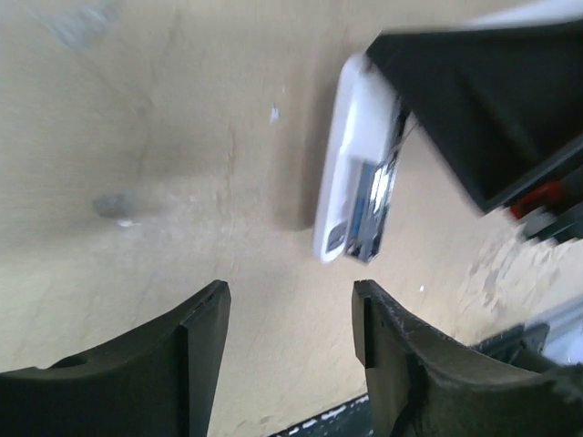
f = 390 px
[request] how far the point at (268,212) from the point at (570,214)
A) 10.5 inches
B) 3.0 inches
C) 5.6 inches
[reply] C
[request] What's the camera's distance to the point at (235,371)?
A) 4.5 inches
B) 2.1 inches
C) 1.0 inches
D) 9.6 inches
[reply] D
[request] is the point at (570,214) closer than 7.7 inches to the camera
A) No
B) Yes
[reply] B
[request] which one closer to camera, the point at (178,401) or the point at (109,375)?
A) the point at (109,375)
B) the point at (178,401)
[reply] A
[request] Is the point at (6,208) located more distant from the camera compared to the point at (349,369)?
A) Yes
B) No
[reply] B
